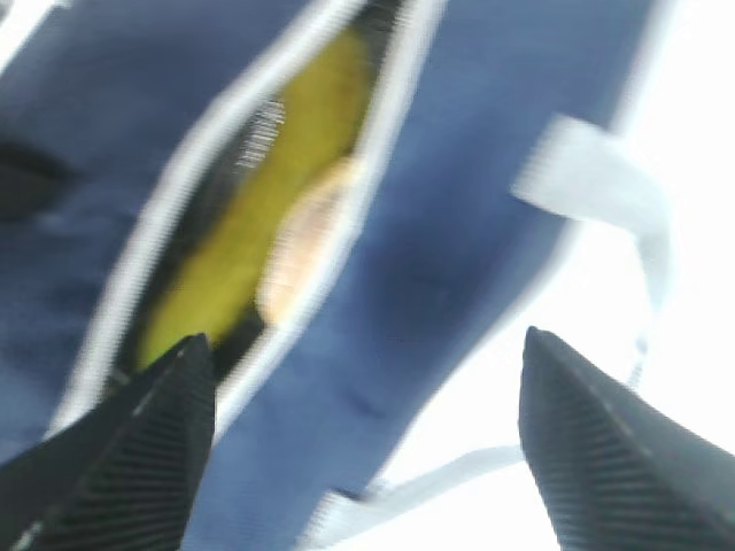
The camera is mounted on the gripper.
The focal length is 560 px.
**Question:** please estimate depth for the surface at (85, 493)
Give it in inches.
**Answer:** I'd say 2.7 inches.

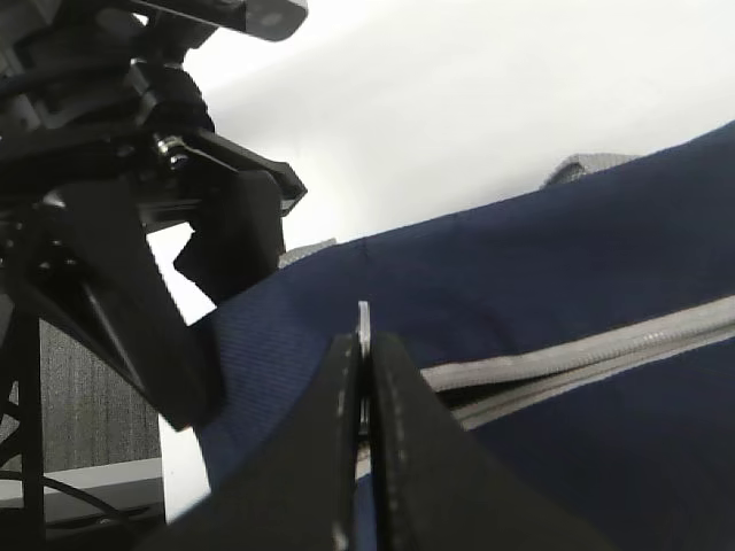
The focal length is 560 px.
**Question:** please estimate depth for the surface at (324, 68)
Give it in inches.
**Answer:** I'd say 21.5 inches.

